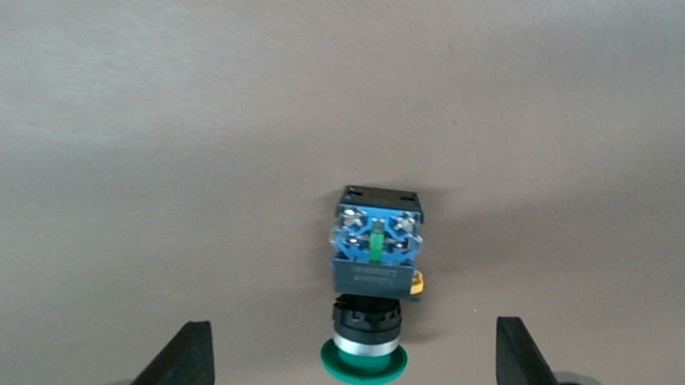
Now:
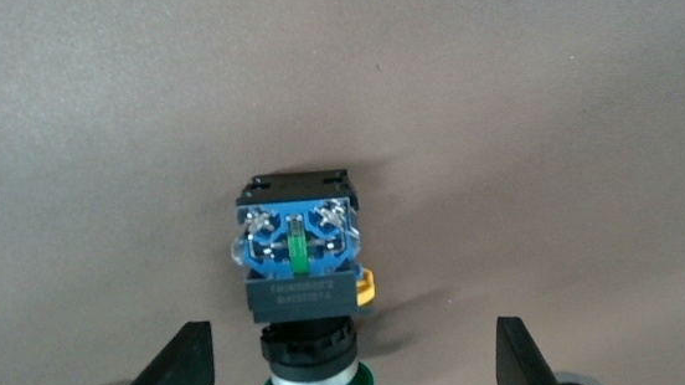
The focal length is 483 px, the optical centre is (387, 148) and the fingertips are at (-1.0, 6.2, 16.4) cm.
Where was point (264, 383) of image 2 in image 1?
[327, 340]
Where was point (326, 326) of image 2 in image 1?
[384, 304]
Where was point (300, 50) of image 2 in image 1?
[400, 100]
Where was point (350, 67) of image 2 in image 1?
[433, 119]
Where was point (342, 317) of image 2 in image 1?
[396, 300]
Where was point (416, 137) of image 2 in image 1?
[473, 178]
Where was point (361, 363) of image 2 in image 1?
[399, 344]
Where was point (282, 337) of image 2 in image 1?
[350, 306]
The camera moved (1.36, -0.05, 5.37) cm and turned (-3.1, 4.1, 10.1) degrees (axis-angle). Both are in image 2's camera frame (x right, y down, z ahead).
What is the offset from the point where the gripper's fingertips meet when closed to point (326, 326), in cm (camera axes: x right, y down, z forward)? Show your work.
Same point in image 1: (384, 304)
Lens distortion: small
With the camera's turn undone = (384, 304) rotated by (3.1, -4.1, -10.1) degrees = (375, 277)
Shift in x = 375 - 326 = 49 px
Pixels from centre = 375 - 387 = -12 px
Depth = (focal length * move right - pixels from centre * move ahead) / shift = (483 * 1.36 - (-12) * 5.37) / 49 = (656.88 - (-64.44)) / 49 = 721.32 / 49 = 14.7 cm
Right of the camera = (x - centre x) * depth / focal length = (326 - 387) * 14.7 / 483 = -1.9 cm
Down from the camera = (y - centre y) * depth / focal length = (326 - 148) * 14.7 / 483 = 5.4 cm
From the fingertips = (right, down, depth) - fingertips = (-1.9, 5.4, 14.7) - (-1.0, 6.2, 16.4) = (-0.9, -0.8, -1.7) cm
Would closing now pinch that exact spot? yes
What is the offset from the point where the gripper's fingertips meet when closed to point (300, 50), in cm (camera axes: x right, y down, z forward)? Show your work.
Same point in image 1: (400, 100)
Lens distortion: small
With the camera's turn undone = (400, 100) rotated by (3.1, -4.1, -10.1) degrees = (355, 75)
Shift in x = 355 - 300 = 55 px
Pixels from centre = 355 - 387 = -32 px
Depth = (focal length * move right - pixels from centre * move ahead) / shift = (483 * 1.36 - (-32) * 5.37) / 55 = (656.88 - (-171.84)) / 55 = 828.72 / 55 = 15.1 cm
Right of the camera = (x - centre x) * depth / focal length = (300 - 387) * 15.1 / 483 = -2.7 cm
Down from the camera = (y - centre y) * depth / focal length = (50 - 148) * 15.1 / 483 = -3.1 cm
From the fingertips = (right, down, depth) - fingertips = (-2.7, -3.1, 15.1) - (-1.0, 6.2, 16.4) = (-1.7, -9.3, -1.3) cm
Would closing now pinch that exact spot? no
